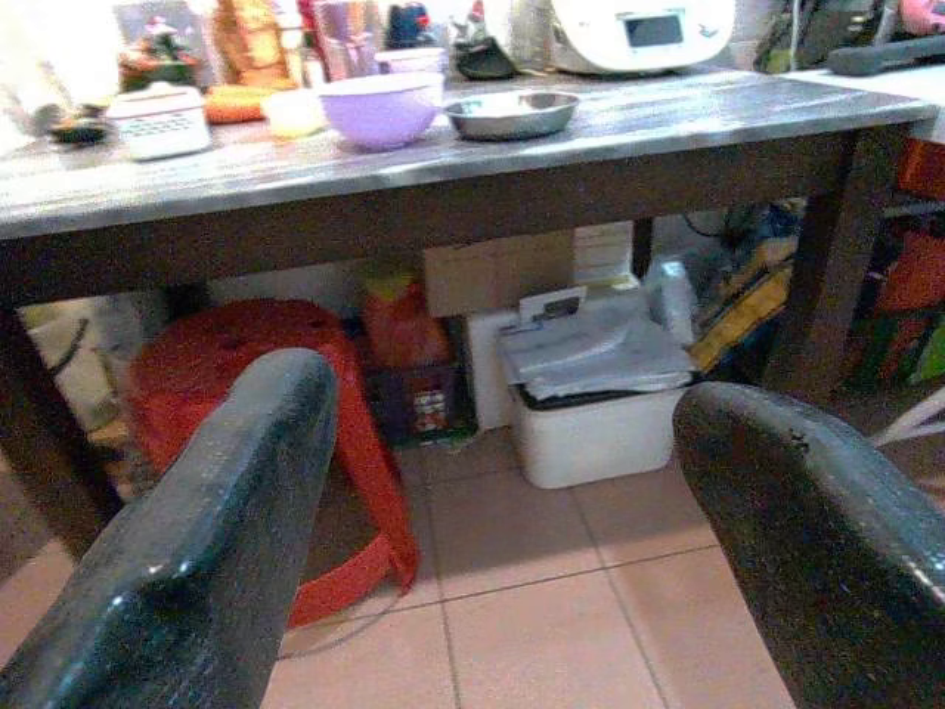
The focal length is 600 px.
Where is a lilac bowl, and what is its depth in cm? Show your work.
Location: (381, 111)
Edge pixels: (327, 117), (439, 107)
Size in pixels = √((439 - 327)² + (117 - 107)²) = 112 px
True size ≈ 11.9 cm
Distance = focal length × true size / size in pixels = 600 × 11.9 / 112 = 63.8 cm
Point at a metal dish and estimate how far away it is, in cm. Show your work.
Location: (507, 124)
Edge pixels: (448, 115), (572, 115)
Size in pixels = 572 - 448 = 124 px
True size ≈ 13.1 cm
Distance = focal length × true size / size in pixels = 600 × 13.1 / 124 = 63.4 cm
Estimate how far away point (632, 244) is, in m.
1.273
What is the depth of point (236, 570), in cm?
6.3
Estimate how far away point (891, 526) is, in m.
0.060
